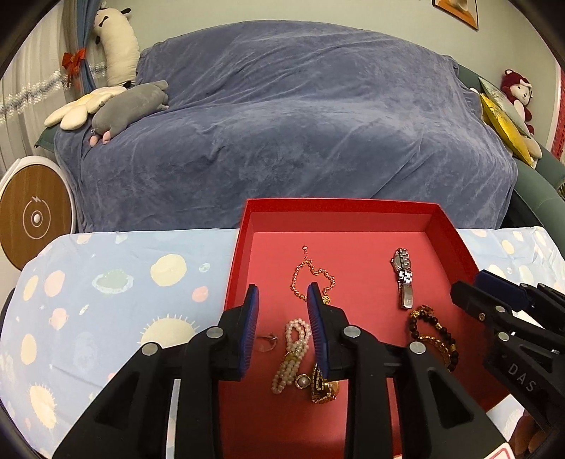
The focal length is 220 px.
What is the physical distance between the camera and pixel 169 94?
90.2 cm

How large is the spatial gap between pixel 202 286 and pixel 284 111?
669 mm

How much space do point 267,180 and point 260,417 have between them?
0.642 metres

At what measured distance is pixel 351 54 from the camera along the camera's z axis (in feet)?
2.497

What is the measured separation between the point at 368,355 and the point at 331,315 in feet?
0.095

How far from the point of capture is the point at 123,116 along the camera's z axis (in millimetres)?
652

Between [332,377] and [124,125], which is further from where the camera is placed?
[124,125]

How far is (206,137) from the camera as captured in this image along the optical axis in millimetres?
621

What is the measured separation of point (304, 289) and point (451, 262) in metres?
0.179

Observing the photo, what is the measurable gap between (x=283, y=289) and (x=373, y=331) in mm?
96

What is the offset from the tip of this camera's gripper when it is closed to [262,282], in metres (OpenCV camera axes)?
(-0.022, 0.010, 0.086)

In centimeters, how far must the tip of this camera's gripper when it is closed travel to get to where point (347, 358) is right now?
6.8

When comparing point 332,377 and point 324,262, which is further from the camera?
point 324,262

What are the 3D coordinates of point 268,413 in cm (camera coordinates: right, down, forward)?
(-1.2, 13.5, 12.8)

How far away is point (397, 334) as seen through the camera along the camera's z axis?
0.559 feet

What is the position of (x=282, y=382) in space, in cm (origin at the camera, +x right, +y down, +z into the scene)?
(-0.1, 11.1, 14.1)

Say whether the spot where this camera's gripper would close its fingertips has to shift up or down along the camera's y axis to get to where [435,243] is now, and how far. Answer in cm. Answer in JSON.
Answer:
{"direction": "up", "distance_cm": 2.7}

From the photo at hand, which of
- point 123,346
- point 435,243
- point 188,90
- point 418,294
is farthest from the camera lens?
point 188,90

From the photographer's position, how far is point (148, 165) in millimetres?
644

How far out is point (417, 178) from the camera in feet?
2.127

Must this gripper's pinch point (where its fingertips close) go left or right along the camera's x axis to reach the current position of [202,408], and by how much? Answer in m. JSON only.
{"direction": "left", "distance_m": 0.022}

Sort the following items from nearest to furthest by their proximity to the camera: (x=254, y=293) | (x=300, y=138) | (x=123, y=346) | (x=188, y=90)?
(x=254, y=293), (x=123, y=346), (x=300, y=138), (x=188, y=90)

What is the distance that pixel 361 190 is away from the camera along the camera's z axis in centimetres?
67.8

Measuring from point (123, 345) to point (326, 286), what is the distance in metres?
0.220

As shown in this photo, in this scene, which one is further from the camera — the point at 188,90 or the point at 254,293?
the point at 188,90

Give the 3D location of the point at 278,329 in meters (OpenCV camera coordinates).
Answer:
(-0.005, 0.082, 0.181)

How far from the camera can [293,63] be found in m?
0.778
